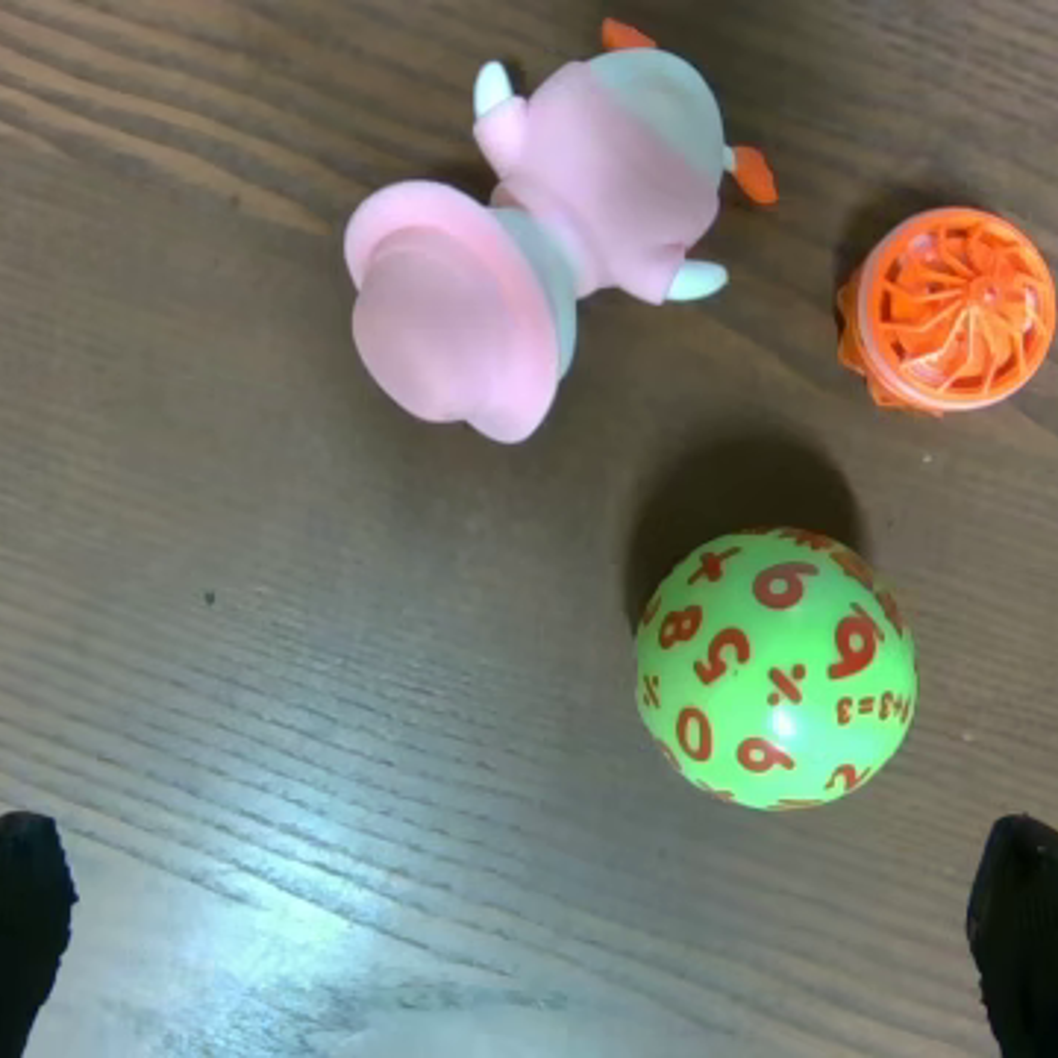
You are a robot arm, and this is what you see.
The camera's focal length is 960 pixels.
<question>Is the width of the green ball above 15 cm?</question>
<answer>Nope</answer>
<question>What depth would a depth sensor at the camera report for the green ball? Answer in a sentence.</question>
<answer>The camera sees the green ball at a depth of 20.2 cm.</answer>
